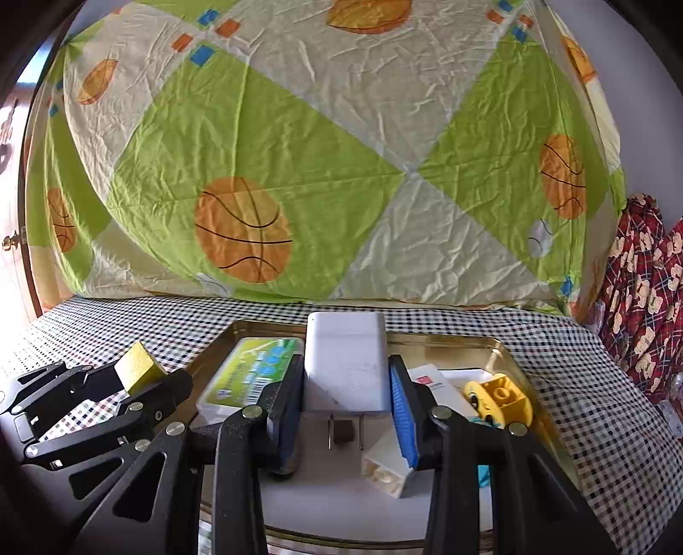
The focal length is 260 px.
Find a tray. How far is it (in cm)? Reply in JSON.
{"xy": [504, 350], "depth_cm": 22.3}
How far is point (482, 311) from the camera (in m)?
0.399
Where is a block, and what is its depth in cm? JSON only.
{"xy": [139, 367], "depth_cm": 10.5}
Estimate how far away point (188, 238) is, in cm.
34.8
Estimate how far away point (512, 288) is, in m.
0.383
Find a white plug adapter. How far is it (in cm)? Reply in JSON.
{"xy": [346, 363], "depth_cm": 10.7}
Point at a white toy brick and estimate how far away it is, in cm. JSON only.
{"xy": [386, 468], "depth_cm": 12.9}
